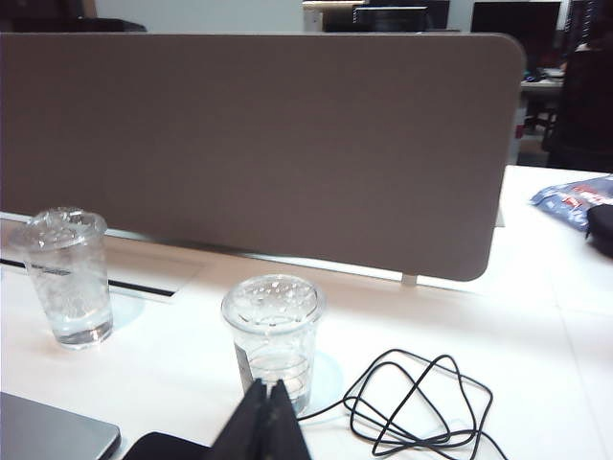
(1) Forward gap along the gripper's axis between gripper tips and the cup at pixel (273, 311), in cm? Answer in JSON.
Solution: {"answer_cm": 22.6}
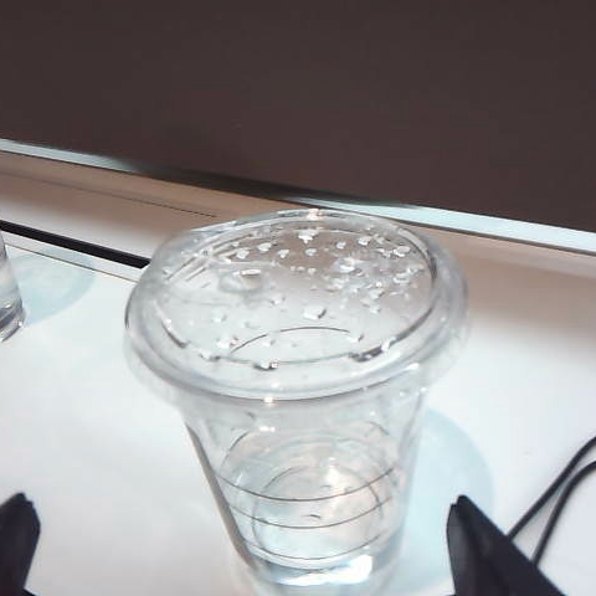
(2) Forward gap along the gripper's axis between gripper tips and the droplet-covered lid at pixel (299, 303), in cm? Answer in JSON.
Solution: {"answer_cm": 6.9}
